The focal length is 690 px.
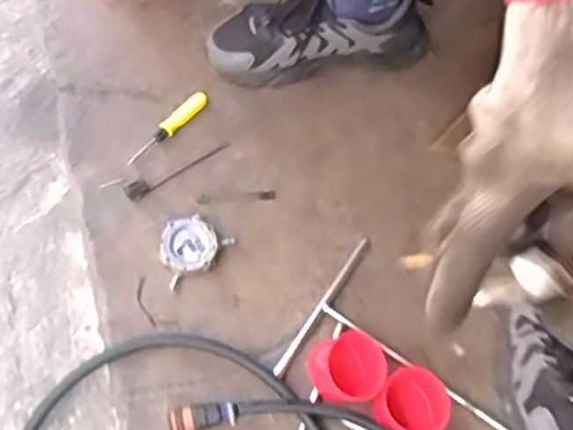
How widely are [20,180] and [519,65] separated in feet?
2.22

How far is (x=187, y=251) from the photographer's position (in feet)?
2.59

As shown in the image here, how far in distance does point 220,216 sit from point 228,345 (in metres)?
0.16

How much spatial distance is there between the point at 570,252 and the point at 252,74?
0.62 m

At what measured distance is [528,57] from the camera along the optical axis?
32.0 centimetres

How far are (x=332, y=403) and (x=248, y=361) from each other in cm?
9.9

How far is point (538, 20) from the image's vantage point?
0.31 metres

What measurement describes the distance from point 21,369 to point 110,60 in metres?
0.42

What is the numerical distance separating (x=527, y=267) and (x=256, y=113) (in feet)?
1.88

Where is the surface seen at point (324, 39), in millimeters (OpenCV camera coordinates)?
(47, -222, 882)

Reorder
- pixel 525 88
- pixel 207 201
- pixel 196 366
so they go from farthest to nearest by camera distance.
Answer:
pixel 207 201 → pixel 196 366 → pixel 525 88

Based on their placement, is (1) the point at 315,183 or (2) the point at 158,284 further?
(1) the point at 315,183

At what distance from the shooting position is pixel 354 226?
864 mm

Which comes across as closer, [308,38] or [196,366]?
[196,366]

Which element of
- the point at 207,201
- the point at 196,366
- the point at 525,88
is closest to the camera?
the point at 525,88

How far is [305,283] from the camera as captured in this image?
2.680 feet

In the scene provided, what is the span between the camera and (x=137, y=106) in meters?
0.89

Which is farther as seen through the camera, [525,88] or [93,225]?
[93,225]

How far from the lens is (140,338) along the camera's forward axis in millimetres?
744

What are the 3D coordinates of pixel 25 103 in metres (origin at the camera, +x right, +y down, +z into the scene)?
(-0.350, -0.149, 0.888)

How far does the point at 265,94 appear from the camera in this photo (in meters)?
0.92

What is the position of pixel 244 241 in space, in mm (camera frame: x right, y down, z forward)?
(-51, 31, 821)

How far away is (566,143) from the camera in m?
0.31
